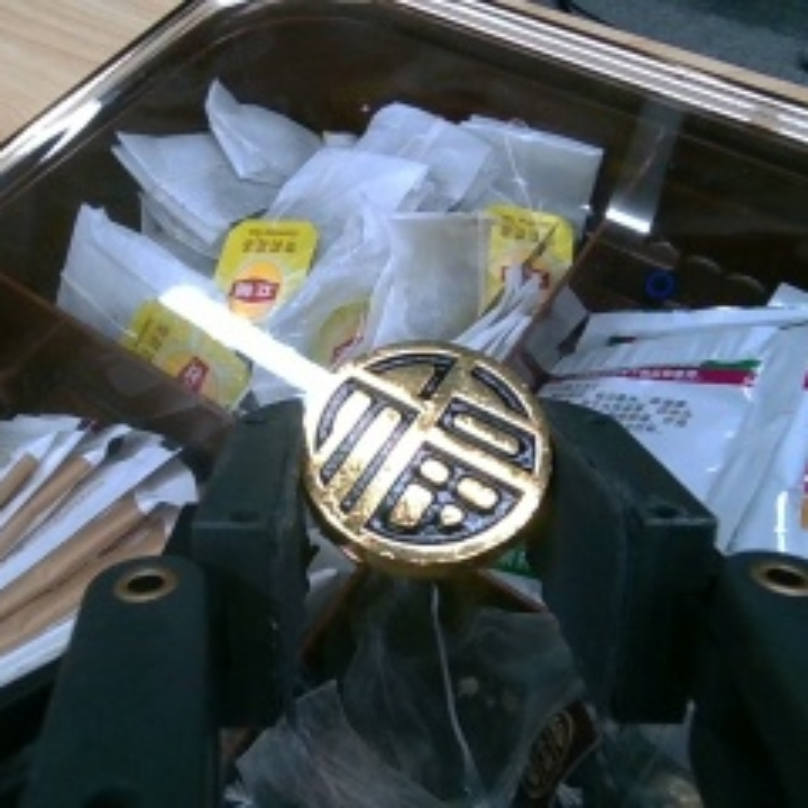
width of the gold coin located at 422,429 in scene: 3 cm
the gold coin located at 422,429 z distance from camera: 9 cm
